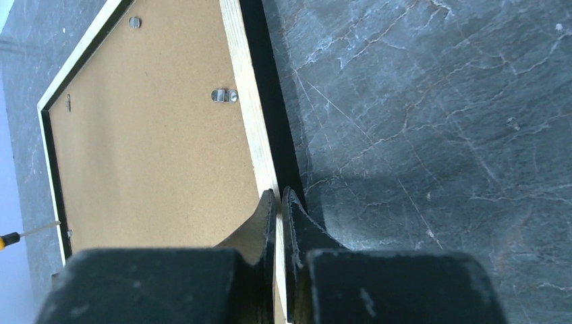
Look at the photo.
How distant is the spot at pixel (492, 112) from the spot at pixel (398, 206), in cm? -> Approximately 5.3 centimeters.
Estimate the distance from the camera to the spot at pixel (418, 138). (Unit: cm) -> Approximately 12.5 centimeters.
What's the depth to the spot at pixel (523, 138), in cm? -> Approximately 10.3 centimeters.
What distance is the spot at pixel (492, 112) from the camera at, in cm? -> Approximately 10.8 centimeters.
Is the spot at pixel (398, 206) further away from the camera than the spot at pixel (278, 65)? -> No.
